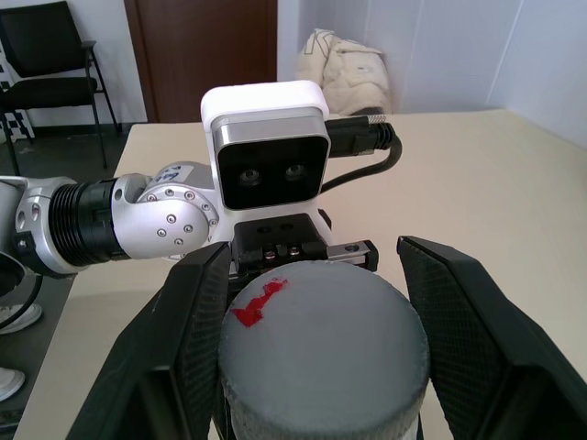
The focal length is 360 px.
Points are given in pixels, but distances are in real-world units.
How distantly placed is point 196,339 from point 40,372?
0.285 metres

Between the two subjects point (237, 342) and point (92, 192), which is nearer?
point (237, 342)

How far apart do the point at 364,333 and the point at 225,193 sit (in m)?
0.087

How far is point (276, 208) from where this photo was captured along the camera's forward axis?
0.171 metres

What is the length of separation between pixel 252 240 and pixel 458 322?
0.341ft

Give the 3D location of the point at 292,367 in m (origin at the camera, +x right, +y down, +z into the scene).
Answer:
(0.001, 0.030, 0.072)

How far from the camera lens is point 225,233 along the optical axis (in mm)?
193

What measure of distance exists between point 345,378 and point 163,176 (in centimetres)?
18.8

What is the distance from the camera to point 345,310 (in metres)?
0.082

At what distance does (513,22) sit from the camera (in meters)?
0.762

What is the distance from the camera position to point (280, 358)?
0.074 metres

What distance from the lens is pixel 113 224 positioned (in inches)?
8.74

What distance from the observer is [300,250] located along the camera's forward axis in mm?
155

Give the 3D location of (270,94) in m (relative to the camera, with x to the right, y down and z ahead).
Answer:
(-0.007, -0.047, 0.137)

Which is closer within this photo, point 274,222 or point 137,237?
point 274,222

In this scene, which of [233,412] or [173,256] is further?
[173,256]

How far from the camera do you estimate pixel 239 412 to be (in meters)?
0.071

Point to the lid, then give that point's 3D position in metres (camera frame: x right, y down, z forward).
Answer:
(321, 340), at (0.007, 0.026, 0.076)
